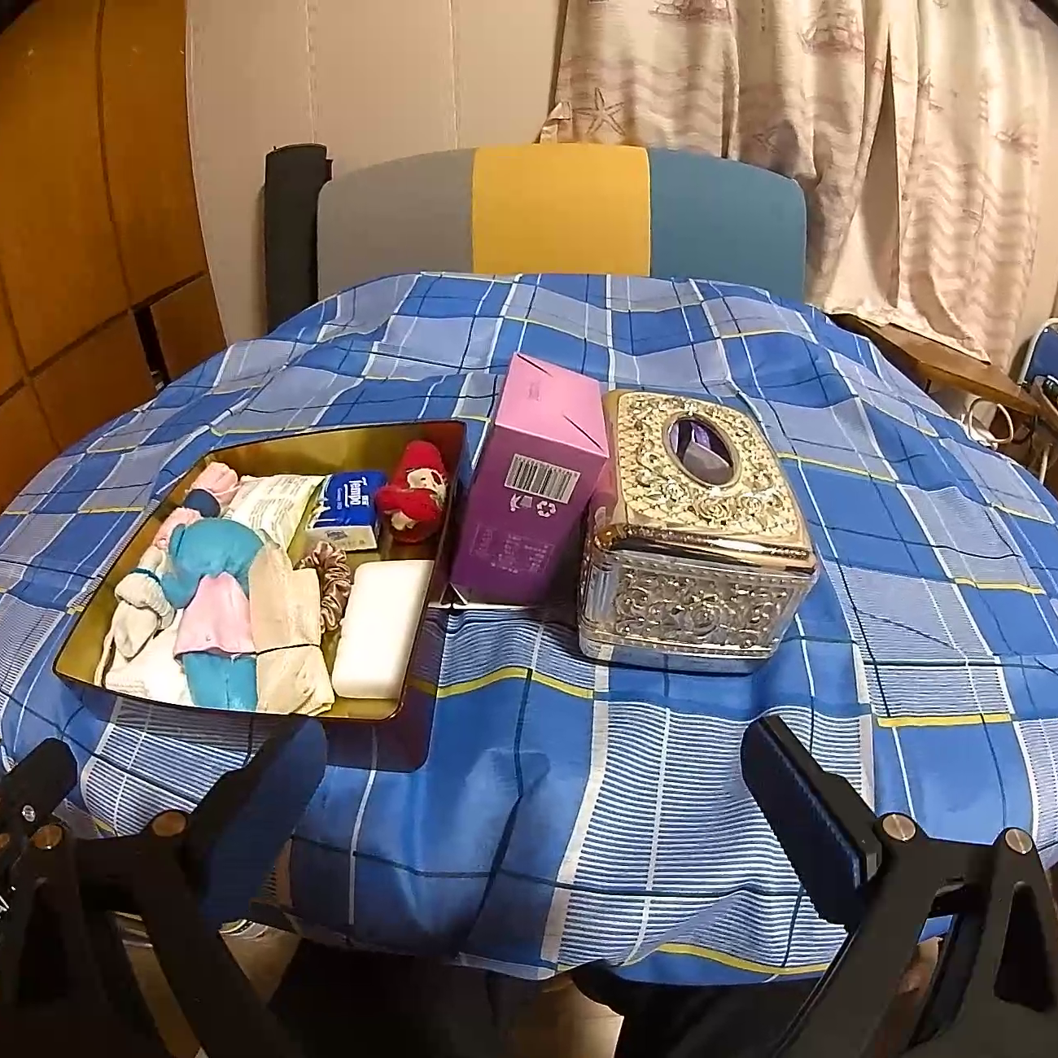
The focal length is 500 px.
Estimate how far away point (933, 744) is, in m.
0.23
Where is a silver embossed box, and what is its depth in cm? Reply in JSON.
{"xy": [697, 560], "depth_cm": 22.5}
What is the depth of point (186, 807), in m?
0.21
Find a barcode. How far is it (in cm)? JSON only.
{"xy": [529, 475], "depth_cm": 24.9}
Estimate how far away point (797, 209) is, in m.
0.80
